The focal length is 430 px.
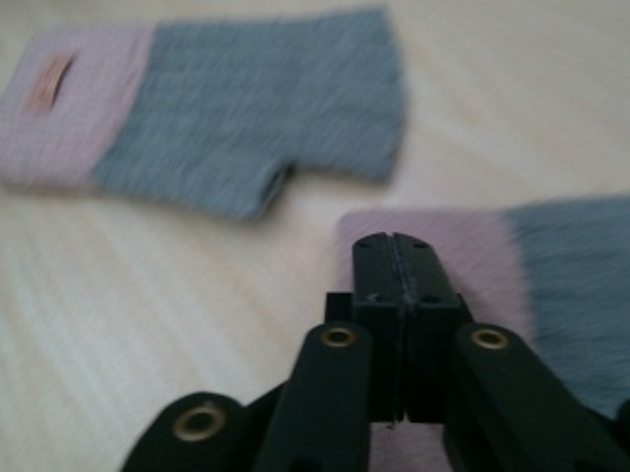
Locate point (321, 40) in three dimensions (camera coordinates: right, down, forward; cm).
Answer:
(0.3, -7.7, 16.7)

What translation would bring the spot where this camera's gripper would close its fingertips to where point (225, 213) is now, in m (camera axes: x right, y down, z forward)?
(-0.046, -0.014, 0.032)

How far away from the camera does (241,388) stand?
0.128 metres

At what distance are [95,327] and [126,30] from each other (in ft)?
0.411

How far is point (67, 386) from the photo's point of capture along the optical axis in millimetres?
136

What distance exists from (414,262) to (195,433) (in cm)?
5.4

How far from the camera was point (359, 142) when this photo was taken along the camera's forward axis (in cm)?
15.1

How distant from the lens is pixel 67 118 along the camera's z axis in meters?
0.170

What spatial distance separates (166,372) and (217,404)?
0.081m

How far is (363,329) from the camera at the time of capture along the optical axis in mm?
72

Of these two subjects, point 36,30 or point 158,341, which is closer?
point 158,341

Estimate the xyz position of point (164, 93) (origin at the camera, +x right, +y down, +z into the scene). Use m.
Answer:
(-0.057, -0.055, 0.168)

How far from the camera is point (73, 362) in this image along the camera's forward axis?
13.9 cm

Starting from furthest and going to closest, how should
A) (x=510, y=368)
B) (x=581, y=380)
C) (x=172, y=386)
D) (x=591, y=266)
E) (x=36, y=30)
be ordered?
(x=36, y=30)
(x=172, y=386)
(x=591, y=266)
(x=581, y=380)
(x=510, y=368)

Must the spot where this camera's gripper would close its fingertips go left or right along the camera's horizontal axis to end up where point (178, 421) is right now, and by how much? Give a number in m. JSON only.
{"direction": "left", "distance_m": 0.035}

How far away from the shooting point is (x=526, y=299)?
0.349 feet

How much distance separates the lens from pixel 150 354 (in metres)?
0.136

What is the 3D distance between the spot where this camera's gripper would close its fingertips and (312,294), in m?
0.035

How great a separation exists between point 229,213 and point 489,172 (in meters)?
0.092

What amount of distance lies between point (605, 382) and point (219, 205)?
0.384 feet

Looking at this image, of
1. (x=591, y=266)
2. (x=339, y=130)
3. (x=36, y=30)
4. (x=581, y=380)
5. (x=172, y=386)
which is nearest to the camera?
(x=581, y=380)

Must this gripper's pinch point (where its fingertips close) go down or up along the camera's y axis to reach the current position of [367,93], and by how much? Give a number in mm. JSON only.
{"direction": "up", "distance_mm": 59}

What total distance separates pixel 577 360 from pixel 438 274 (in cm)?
4.2

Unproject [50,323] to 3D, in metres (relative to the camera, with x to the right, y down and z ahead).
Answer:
(-0.086, 0.029, 0.146)

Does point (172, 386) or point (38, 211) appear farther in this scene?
point (38, 211)

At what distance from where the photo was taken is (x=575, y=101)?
15.9 centimetres
